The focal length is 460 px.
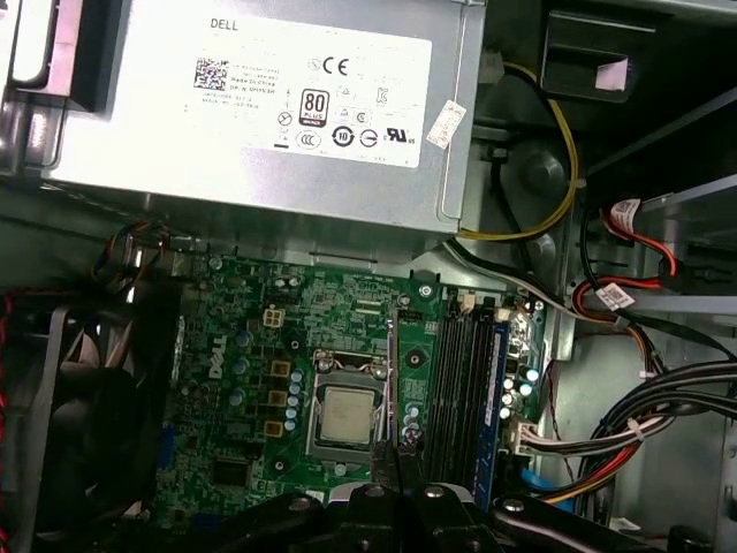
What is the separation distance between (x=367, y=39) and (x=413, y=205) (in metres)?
0.056

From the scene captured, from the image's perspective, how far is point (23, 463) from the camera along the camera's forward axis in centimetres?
13.7

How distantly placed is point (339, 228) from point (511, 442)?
0.178 metres

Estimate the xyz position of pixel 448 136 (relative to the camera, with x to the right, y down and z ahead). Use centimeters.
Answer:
(2.6, -4.7, 14.7)

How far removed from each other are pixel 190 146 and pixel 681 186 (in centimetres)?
21.0

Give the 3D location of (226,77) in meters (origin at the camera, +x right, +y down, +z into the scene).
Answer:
(-0.046, -0.065, 0.145)

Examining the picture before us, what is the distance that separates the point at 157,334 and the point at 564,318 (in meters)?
0.241

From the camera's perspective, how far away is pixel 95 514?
183 millimetres

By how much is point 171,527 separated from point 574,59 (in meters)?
0.315

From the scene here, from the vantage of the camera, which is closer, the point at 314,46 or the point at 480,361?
the point at 314,46

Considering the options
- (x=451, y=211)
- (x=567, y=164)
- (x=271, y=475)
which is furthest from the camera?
(x=567, y=164)

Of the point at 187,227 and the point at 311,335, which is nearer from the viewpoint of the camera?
the point at 187,227

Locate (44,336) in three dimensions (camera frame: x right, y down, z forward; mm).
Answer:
(-102, 17, 142)

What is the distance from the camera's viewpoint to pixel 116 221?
218 mm

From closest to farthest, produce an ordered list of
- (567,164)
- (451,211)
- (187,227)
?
1. (451,211)
2. (187,227)
3. (567,164)

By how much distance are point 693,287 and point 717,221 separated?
4.5 cm

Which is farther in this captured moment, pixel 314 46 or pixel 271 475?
pixel 271 475

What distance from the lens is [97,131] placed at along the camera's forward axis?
143mm

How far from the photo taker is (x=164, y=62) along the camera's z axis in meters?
0.144

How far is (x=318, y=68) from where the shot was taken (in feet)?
0.479

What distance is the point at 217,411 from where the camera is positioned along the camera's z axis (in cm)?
28.1

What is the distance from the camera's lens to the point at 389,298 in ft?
0.941

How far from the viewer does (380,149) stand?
0.146 metres
